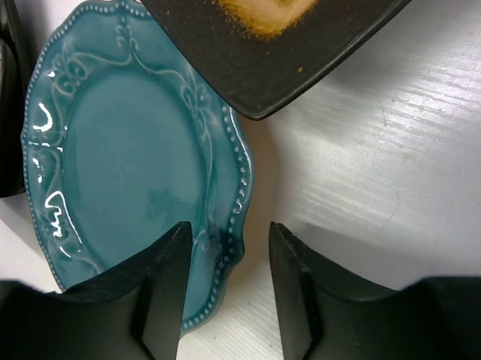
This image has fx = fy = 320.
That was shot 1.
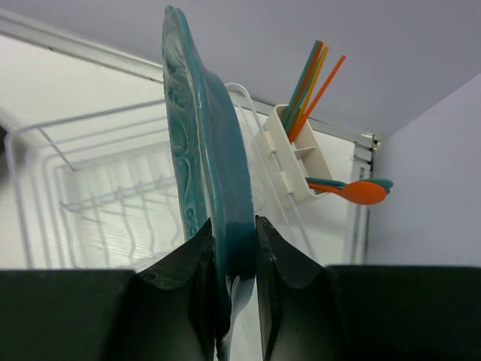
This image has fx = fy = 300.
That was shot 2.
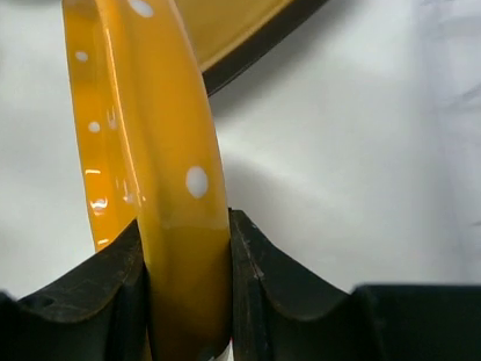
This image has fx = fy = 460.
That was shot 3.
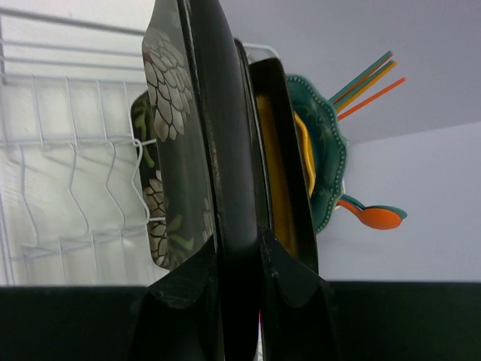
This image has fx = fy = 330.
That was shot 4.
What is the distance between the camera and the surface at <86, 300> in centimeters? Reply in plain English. The camera is 3.3 centimetres from the surface at <86, 300>.
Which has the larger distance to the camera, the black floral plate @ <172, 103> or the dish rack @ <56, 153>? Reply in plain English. The dish rack, I'd say.
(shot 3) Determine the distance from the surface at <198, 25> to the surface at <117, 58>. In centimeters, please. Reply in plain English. Approximately 30.4 centimetres.
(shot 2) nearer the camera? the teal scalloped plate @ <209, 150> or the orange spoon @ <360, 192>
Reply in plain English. Pretty sure it's the teal scalloped plate.
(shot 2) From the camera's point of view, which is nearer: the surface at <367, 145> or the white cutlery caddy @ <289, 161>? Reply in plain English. The white cutlery caddy @ <289, 161> is closer to the camera.
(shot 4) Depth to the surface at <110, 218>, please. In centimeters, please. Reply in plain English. Depth: 37.0 centimetres.
